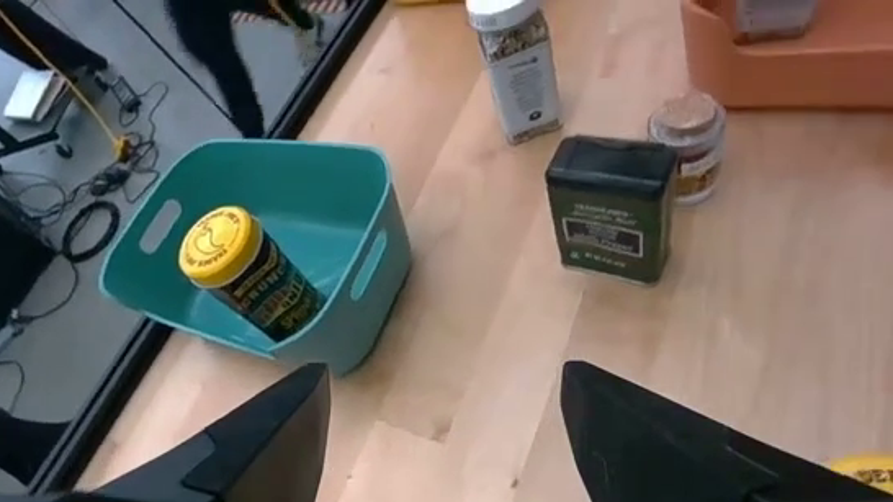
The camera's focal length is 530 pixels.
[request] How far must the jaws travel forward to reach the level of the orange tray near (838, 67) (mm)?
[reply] 217 mm
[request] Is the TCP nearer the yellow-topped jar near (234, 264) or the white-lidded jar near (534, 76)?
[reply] The yellow-topped jar
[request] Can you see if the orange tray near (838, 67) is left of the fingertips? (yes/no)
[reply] No
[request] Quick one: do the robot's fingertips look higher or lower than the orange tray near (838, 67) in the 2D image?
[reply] Lower
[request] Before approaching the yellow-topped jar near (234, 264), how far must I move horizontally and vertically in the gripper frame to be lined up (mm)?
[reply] Left 95 mm; down 25 mm
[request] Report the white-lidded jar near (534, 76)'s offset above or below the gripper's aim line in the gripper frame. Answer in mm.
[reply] Up 75 mm
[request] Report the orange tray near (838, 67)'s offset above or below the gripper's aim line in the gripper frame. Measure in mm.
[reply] Up 77 mm
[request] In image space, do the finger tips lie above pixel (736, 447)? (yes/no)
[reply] Yes
